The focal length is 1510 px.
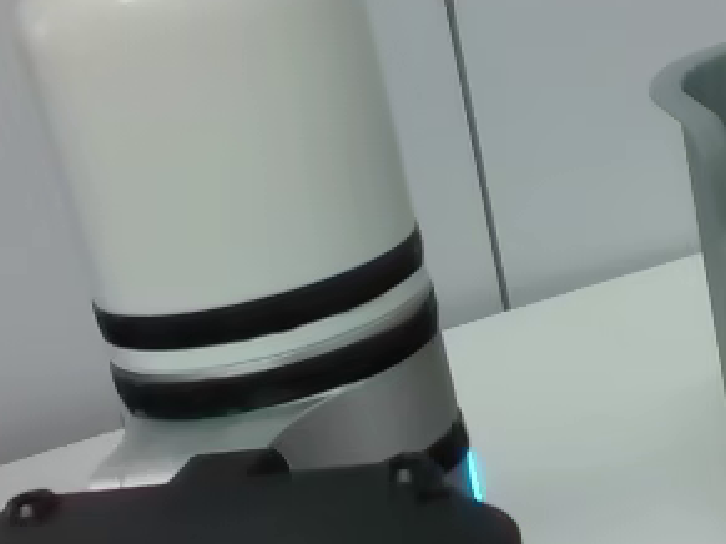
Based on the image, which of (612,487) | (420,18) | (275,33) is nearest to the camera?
(275,33)

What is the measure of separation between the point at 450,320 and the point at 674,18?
0.651 ft

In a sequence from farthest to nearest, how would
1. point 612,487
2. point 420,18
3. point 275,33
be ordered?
1. point 420,18
2. point 612,487
3. point 275,33

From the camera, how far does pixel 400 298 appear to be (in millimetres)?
300

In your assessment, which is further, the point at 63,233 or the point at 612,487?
the point at 63,233

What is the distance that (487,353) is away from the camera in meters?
0.758

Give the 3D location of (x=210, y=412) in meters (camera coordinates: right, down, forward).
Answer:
(-0.029, 0.027, 0.294)

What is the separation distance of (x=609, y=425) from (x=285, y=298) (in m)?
0.399

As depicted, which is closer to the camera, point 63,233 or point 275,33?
point 275,33

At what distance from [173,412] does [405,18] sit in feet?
1.580

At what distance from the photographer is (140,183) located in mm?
284

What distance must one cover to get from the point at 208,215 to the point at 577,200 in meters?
0.543

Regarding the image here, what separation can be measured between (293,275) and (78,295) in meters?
0.503

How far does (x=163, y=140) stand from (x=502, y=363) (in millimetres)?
479

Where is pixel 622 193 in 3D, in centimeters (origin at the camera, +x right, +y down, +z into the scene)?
(14.0, -4.2, 80.9)

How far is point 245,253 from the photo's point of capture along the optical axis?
28.5 cm

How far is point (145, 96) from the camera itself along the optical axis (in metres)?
0.277

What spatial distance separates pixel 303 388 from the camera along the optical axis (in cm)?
29.3

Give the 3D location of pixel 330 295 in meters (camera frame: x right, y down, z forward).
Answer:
(-0.006, 0.005, 0.291)

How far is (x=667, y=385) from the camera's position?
2.245 feet

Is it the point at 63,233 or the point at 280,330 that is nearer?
the point at 280,330

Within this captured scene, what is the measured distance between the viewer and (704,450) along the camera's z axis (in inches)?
24.57

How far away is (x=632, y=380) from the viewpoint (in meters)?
0.694
